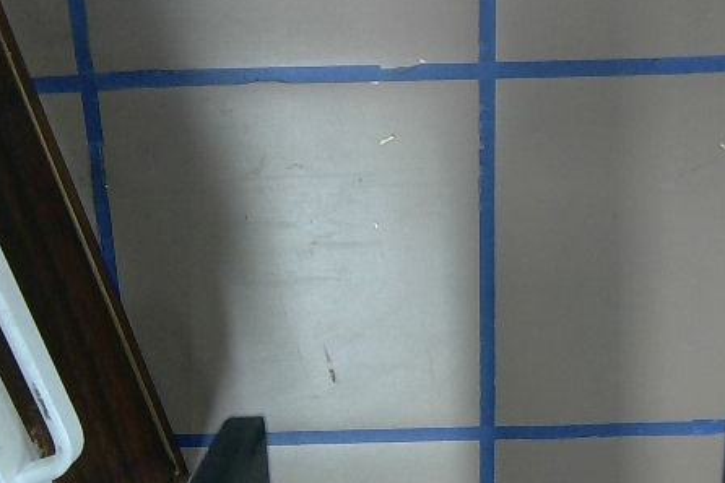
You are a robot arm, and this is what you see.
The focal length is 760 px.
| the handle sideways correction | left: 19.5 centimeters |
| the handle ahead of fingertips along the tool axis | 14.6 centimeters |
